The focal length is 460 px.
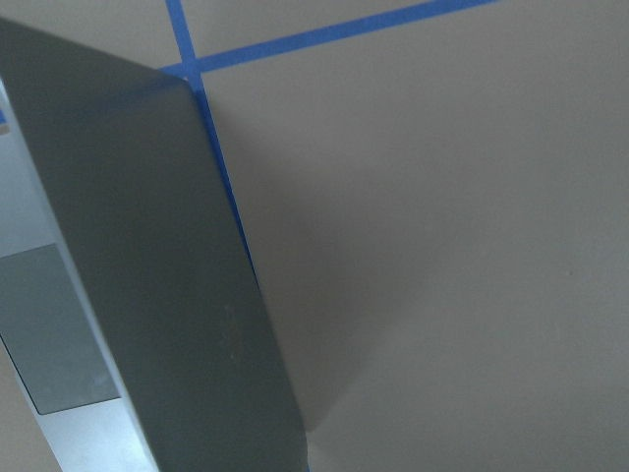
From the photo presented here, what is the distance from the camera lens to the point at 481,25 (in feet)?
0.980

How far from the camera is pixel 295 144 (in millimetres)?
323

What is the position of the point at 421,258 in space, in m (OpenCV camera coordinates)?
(0.080, 0.015, 0.340)

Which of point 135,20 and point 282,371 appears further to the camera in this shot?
point 282,371

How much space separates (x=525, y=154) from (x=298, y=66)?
0.170 meters

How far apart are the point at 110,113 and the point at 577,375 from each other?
1.243ft

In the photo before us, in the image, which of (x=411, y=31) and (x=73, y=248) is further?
(x=411, y=31)

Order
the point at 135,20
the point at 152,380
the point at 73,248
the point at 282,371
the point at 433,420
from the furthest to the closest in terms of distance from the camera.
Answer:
the point at 433,420 → the point at 282,371 → the point at 135,20 → the point at 152,380 → the point at 73,248

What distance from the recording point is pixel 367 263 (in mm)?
342

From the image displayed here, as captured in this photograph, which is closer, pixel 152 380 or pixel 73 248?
pixel 73 248

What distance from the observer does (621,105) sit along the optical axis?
31.1 centimetres

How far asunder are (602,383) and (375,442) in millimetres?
189

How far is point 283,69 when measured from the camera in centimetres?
31.0

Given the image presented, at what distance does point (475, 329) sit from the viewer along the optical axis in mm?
357

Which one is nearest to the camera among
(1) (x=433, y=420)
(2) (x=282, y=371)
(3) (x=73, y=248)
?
(3) (x=73, y=248)

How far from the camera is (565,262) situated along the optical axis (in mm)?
341

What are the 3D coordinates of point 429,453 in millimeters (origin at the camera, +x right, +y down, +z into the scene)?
(98, 183, 387)

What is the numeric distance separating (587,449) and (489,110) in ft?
0.966

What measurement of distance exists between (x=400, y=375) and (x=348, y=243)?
0.389 ft

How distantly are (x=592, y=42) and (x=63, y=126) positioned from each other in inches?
12.65

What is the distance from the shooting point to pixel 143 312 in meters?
0.178

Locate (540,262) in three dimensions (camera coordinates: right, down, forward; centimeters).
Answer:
(16.9, 1.8, 34.1)

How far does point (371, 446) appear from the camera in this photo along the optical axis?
0.386 meters
